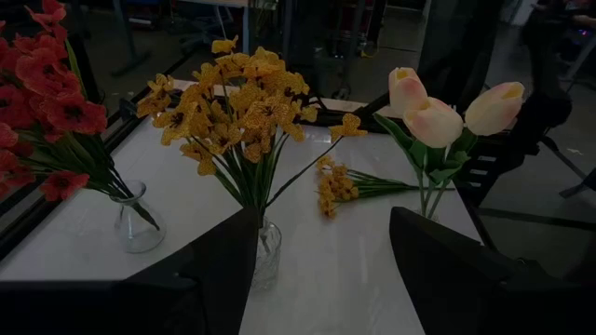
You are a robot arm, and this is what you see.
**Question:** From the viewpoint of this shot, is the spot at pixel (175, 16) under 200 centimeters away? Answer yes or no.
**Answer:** No.

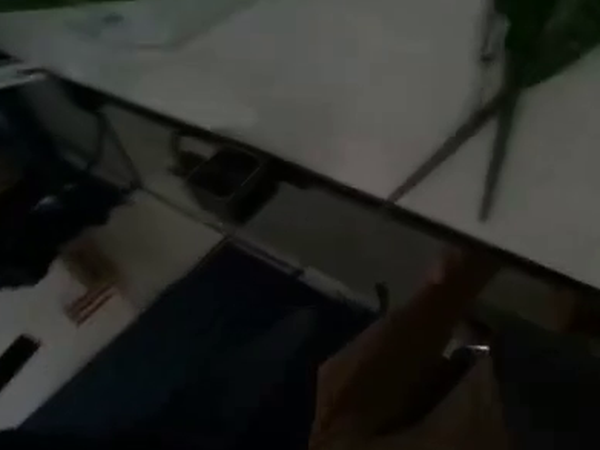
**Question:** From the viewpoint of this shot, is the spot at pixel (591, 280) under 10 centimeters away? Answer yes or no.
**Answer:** No.

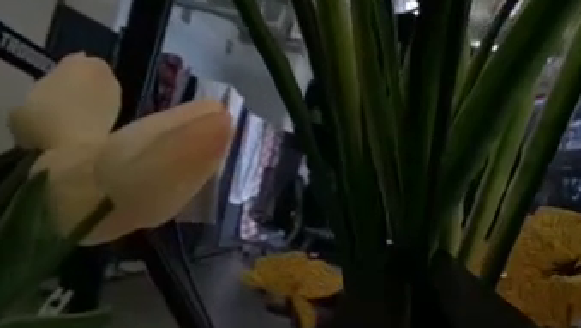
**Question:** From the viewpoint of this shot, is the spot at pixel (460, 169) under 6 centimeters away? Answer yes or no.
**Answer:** No.

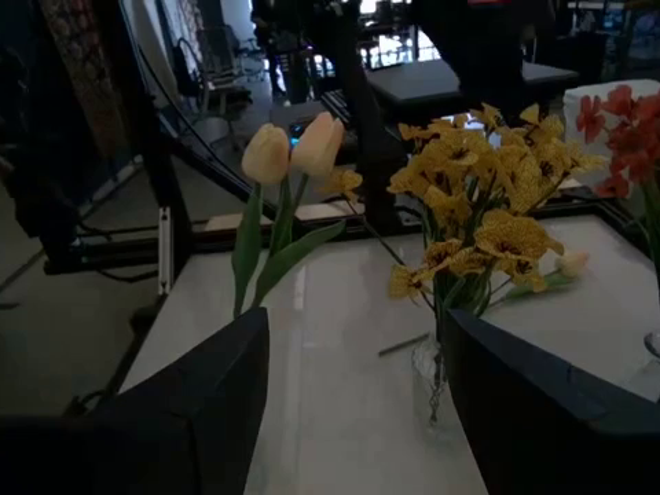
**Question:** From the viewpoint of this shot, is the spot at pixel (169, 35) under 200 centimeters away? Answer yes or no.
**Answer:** No.

